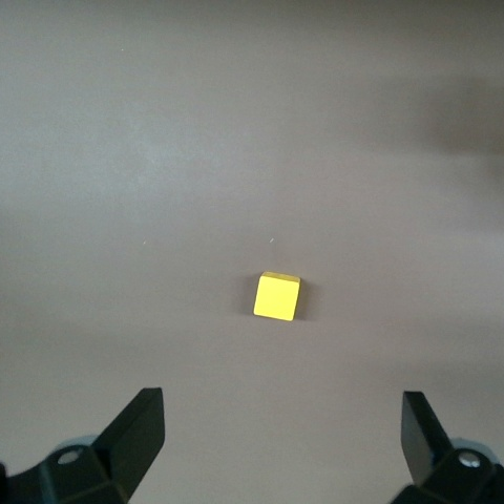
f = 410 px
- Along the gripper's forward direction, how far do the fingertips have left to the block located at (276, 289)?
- 0.336 meters
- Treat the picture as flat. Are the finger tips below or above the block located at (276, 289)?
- below
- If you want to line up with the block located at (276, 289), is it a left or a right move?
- left
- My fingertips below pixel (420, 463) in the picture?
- no
